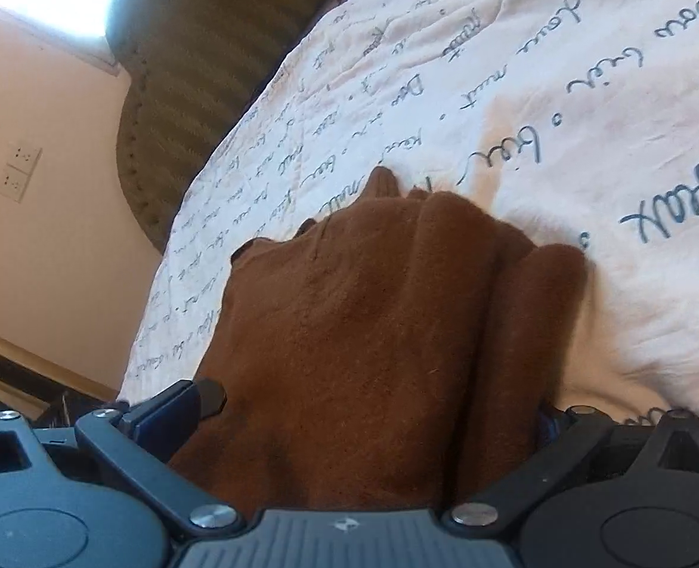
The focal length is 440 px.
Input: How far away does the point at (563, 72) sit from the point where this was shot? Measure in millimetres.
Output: It's roughly 159 mm from the lens.
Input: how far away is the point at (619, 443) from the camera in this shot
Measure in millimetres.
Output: 75 mm from the camera.
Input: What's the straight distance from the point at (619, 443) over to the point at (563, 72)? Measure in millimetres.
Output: It's about 153 mm.
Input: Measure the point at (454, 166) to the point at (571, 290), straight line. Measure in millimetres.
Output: Best guess: 112 mm.
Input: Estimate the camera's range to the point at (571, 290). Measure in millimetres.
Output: Approximately 111 mm.
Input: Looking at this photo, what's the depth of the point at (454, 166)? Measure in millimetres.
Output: The point at (454, 166) sits about 206 mm away.
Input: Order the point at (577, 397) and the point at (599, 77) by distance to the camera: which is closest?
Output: The point at (577, 397).
